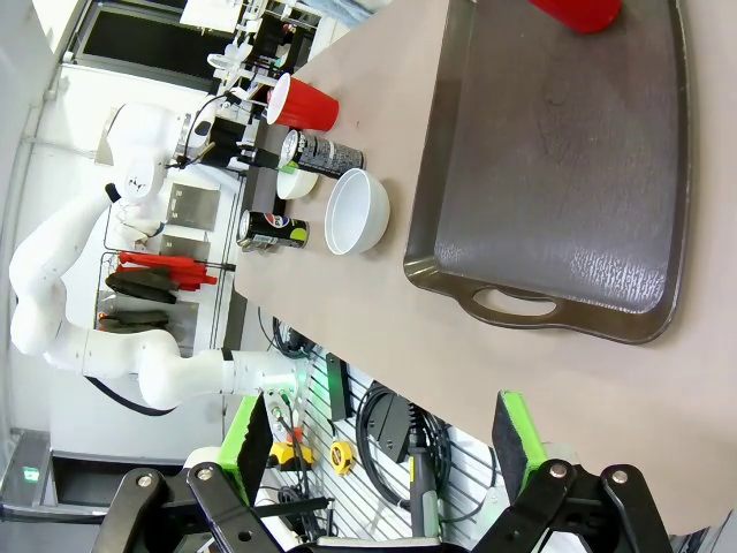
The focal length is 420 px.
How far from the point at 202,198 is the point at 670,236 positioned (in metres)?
4.153

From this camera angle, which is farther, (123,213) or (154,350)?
(123,213)

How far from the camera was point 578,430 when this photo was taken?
0.279m

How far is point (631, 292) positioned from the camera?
25.6 cm

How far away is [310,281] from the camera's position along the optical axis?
0.709 m

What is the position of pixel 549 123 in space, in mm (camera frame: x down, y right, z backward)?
(-142, 155, -327)

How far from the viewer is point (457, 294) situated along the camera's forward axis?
382 millimetres

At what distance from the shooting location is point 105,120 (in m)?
3.154

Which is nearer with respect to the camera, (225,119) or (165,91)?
(225,119)

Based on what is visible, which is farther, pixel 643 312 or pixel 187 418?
pixel 187 418

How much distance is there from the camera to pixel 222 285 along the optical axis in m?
4.075

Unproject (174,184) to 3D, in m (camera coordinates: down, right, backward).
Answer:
(-0.978, -1.939, -3.666)

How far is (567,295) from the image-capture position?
303 millimetres

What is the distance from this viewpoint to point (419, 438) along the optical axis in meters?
0.592

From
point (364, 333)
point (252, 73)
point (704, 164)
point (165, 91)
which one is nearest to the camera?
point (704, 164)

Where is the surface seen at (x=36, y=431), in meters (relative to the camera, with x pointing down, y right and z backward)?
(1.553, -3.602, -3.210)

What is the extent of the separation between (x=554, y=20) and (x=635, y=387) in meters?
0.336

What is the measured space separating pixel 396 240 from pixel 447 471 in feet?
1.150

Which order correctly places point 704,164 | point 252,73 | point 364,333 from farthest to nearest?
point 252,73 → point 364,333 → point 704,164

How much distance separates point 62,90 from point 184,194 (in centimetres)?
169.8

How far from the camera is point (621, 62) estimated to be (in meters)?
0.264

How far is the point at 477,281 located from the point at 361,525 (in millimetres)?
618

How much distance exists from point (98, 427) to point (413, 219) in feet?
15.141
